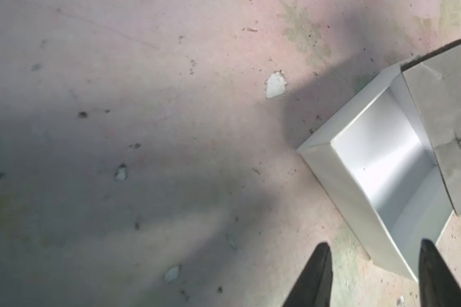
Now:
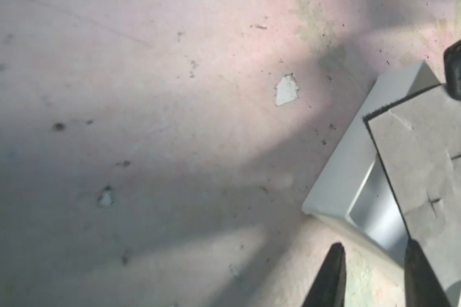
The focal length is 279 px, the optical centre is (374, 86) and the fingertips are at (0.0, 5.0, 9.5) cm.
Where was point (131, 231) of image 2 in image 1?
[142, 202]
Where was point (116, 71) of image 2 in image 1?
[128, 69]
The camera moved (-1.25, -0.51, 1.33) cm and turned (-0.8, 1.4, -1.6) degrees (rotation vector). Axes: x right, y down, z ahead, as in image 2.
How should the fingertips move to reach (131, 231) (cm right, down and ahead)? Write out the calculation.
In image 1: (142, 202)
Lens distortion: small
Without the rotation = (142, 202) rotated by (0.8, -1.4, 1.6) degrees = (128, 193)
Parallax in y = 193 − 231 = -38 px
Pixels from centre = 193 − 86 = 107 px
Depth = (focal length × move down − pixels from centre × move ahead) ÷ parallax = (279 × (-0.51) − 107 × 1.33) ÷ (-38) = (-142.29 − 142.31) ÷ (-38) = -284.6 ÷ (-38) = 7.5 cm
Right of the camera ≈ -6.5 cm
Down from the camera ≈ 3.6 cm
Offset = (right, down, depth) − fingertips = (-6.5, 3.6, 7.5) − (0.0, 5.0, 9.5) = (-6.5, -1.4, -2.0) cm
Between the fingers? no
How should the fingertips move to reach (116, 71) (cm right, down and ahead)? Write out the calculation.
In image 1: (128, 69)
Lens distortion: small
Without the rotation = (128, 69) rotated by (0.8, -1.4, 1.6) degrees = (116, 58)
Parallax in y = 58 − 71 = -13 px
Pixels from centre = 58 − 86 = -28 px
Depth = (focal length × move down − pixels from centre × move ahead) ÷ parallax = (279 × (-0.51) − (-28) × 1.33) ÷ (-13) = (-142.29 − (-37.24)) ÷ (-13) = -105.05 ÷ (-13) = 8.1 cm
Right of the camera = (x − centre x) × depth ÷ focal length = (116 − 374) × 8.1 ÷ 279 = -7.5 cm
Down from the camera = (y − centre y) × depth ÷ focal length = (71 − 86) × 8.1 ÷ 279 = -0.4 cm
Offset = (right, down, depth) − fingertips = (-7.5, -0.4, 8.1) − (0.0, 5.0, 9.5) = (-7.5, -5.4, -1.4) cm
Between the fingers? no
